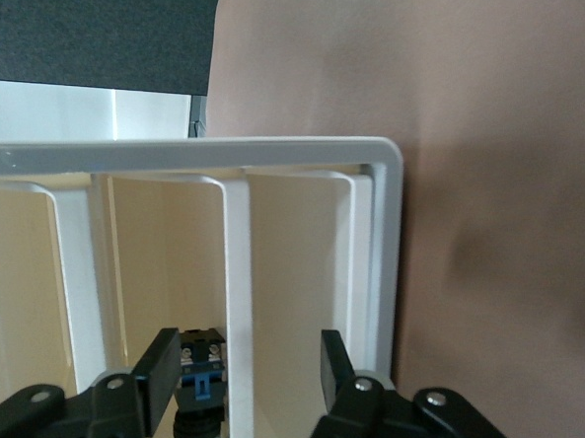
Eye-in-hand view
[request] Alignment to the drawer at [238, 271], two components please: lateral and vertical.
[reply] Centering the claw on the drawer at [238, 271] means moving it 0.006m left and 0.035m up.
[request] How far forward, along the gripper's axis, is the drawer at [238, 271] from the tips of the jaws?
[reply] To be level with the drawer at [238, 271], the gripper must still advance 0.016m.
